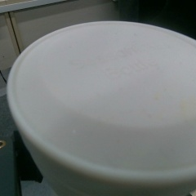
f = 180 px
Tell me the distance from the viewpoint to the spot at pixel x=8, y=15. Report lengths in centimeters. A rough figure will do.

approx. 117 centimeters

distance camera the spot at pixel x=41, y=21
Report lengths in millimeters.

approx. 1358 millimeters

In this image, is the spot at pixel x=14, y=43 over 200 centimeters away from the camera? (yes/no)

no

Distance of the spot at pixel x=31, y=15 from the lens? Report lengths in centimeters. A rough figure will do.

approx. 129 centimeters

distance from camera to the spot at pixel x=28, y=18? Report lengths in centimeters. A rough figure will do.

approx. 128 centimeters

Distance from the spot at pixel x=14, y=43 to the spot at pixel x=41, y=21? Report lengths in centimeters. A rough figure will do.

approx. 27 centimeters

